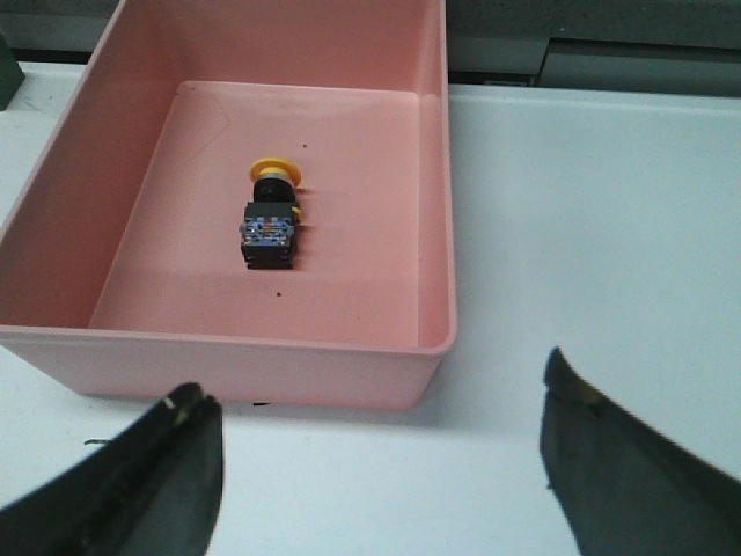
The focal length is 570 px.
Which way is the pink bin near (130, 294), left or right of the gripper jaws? left
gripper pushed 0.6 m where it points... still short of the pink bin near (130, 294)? no
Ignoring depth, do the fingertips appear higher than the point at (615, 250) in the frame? no
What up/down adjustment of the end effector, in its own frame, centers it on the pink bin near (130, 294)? down: 0.087 m
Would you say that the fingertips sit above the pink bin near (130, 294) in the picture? no
